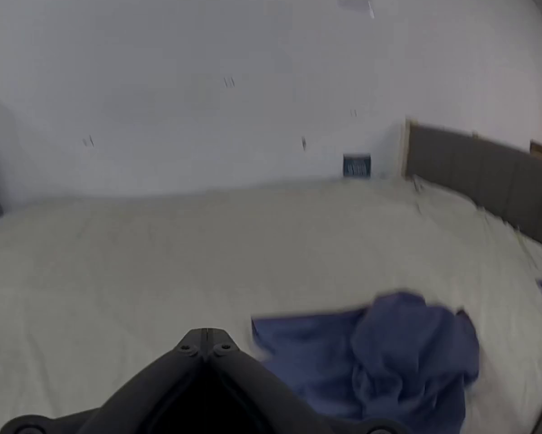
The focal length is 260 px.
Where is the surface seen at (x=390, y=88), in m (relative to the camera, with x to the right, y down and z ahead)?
(0.689, -0.676, 1.222)

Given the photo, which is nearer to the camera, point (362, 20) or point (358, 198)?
point (358, 198)

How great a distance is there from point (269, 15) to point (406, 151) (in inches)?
36.49

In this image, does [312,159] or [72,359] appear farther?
[312,159]

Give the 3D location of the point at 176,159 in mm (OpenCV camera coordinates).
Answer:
(-404, -253, 1045)

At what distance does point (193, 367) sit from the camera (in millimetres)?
75

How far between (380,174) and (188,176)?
867 millimetres

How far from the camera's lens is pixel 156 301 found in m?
0.388

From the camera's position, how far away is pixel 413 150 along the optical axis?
1.176m

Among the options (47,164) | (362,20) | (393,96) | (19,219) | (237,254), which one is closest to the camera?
(237,254)

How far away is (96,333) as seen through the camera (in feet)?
0.995

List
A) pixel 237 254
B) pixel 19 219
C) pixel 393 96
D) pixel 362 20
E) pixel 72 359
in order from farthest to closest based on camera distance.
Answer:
pixel 393 96, pixel 362 20, pixel 19 219, pixel 237 254, pixel 72 359

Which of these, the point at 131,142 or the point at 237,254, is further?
the point at 131,142

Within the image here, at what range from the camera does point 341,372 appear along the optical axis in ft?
0.921

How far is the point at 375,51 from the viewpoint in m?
1.117

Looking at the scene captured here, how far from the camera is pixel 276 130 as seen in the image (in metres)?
1.132

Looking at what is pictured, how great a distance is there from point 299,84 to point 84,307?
3.786 ft

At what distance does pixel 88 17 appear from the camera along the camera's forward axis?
663 millimetres

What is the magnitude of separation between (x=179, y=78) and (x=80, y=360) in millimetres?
1033

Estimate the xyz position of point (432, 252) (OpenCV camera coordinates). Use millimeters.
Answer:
(402, 83, 561)

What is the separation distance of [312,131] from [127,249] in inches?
38.51

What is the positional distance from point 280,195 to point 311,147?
0.463 metres

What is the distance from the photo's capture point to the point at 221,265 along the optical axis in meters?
0.498
